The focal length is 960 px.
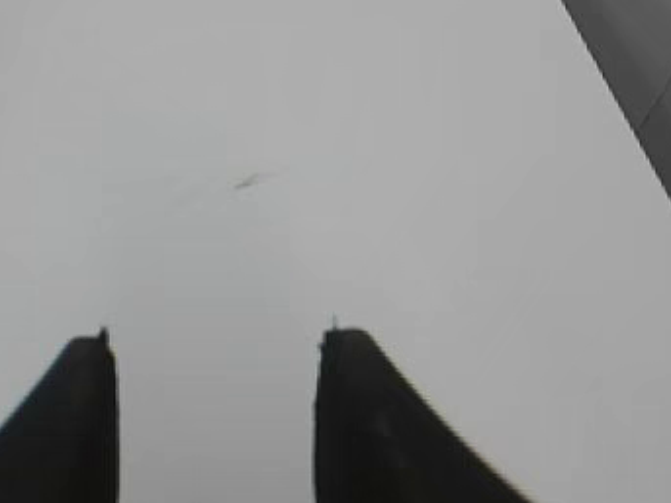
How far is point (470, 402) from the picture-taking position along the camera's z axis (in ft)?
1.13

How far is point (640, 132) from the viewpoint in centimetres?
53.4

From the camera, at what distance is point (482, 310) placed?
1.196 ft

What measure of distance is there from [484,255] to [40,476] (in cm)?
30.6

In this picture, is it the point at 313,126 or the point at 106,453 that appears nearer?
the point at 106,453

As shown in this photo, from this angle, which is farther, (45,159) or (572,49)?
(572,49)

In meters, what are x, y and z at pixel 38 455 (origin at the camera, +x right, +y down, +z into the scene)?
(-0.027, 0.019, 0.086)

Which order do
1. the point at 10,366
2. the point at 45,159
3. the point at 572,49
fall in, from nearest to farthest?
the point at 10,366
the point at 45,159
the point at 572,49

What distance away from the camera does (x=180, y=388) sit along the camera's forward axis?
0.34 meters

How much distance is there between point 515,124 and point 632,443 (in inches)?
5.47

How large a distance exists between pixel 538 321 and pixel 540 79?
0.12 m

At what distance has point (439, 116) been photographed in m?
0.41

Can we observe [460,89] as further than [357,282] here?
Yes

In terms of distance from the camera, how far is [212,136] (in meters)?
0.39

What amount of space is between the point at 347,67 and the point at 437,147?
0.06m

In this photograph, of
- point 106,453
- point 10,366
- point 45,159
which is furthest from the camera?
point 45,159

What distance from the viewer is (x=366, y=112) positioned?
408 mm

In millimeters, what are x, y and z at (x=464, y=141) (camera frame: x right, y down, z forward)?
(53, -46, 405)

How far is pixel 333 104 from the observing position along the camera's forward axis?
1.338ft

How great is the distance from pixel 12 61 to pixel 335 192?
152mm

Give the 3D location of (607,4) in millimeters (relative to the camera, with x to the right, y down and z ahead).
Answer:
(144, -132, 529)

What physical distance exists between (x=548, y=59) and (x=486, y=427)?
0.18m

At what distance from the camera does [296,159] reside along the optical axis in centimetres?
39.1
